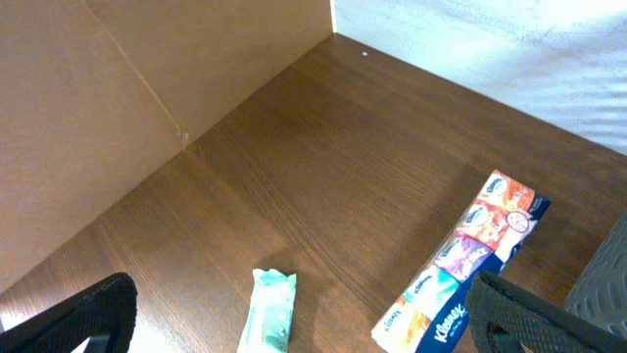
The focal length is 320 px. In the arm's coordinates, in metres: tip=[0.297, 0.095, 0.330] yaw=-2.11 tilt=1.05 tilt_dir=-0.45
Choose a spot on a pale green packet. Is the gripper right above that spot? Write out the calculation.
Pale green packet: at (265, 338)
Going straight down, the gripper lands: below the picture
Gap right in the picture ~ -0.100 m
Gap up in the picture ~ 0.023 m
Picture right, in the arm's axes = (cos(yaw), sin(yaw)) = (cos(-2.11), sin(-2.11)) = (-0.513, -0.858)
Picture up, in the arm's axes = (-sin(yaw), cos(yaw)) = (0.858, -0.513)
Move = gap right * picture right + gap up * picture up = -0.100 * (-0.513, -0.858) + 0.023 * (0.858, -0.513) = (0.071, 0.074) m
New position = tip + move = (0.297, 0.095) + (0.071, 0.074) = (0.368, 0.169) m
Distance to move = sqrt(0.071**2 + 0.074**2) = 0.103 m
Lined up (within 0.02 m)? 0.103 >= 0.02, so no
